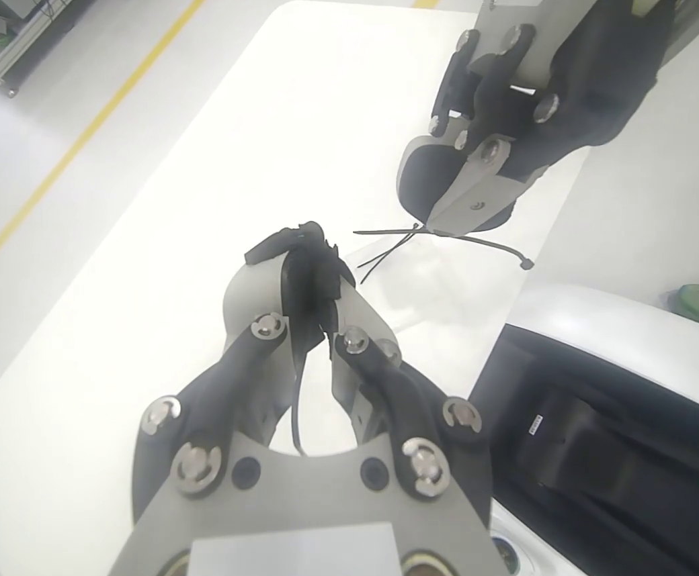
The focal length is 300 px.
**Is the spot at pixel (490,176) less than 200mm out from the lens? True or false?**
True.

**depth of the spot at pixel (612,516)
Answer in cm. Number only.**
57.3

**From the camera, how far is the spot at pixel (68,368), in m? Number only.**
0.419

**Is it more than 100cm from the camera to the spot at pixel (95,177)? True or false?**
True.

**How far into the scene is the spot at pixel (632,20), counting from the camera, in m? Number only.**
0.080

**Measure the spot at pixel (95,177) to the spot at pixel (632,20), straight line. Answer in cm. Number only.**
215.0

